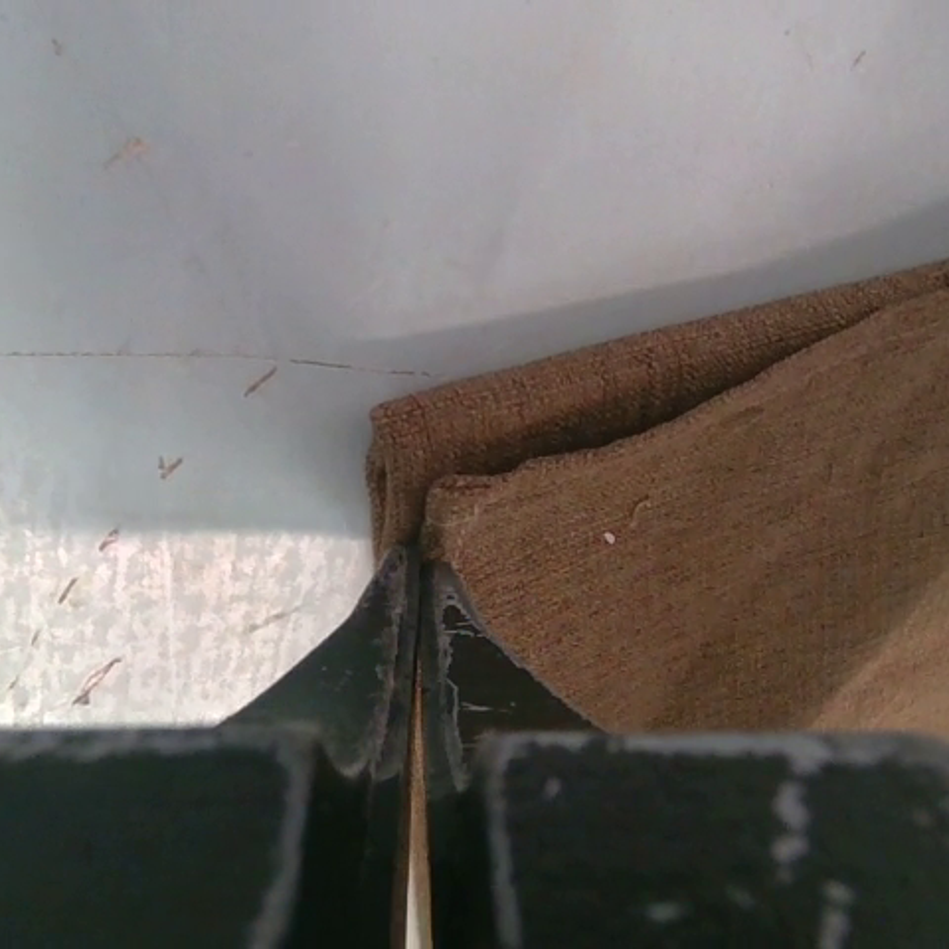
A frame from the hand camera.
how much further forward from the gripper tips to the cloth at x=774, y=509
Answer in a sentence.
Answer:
The remaining forward travel before the fingers are even with the cloth at x=774, y=509 is 3.6 cm.
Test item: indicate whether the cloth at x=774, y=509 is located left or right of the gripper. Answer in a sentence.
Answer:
The side of the gripper that the cloth at x=774, y=509 is on is the right.
